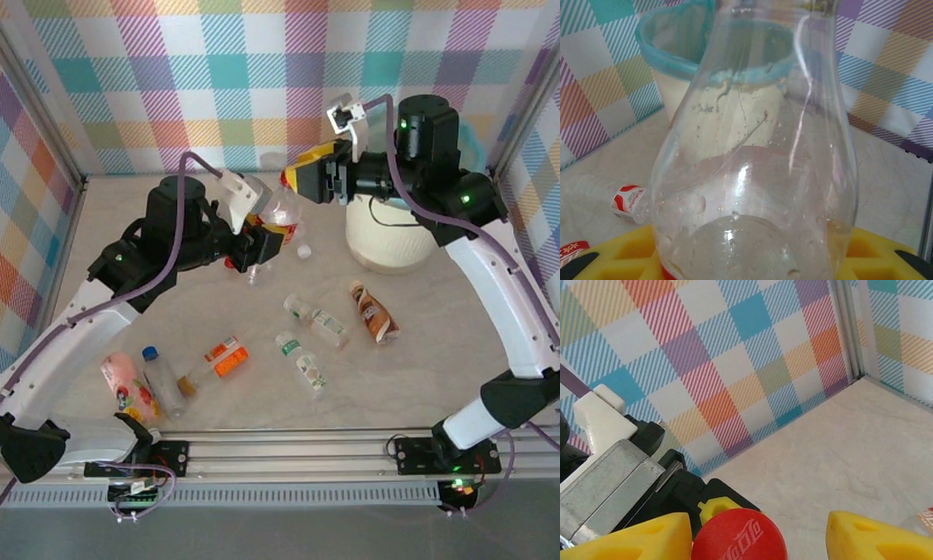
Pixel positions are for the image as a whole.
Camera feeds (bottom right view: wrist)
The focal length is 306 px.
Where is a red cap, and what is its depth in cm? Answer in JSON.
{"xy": [737, 551], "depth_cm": 8.9}
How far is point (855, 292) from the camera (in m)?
0.752
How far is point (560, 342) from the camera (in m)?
0.587
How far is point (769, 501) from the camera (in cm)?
67.0
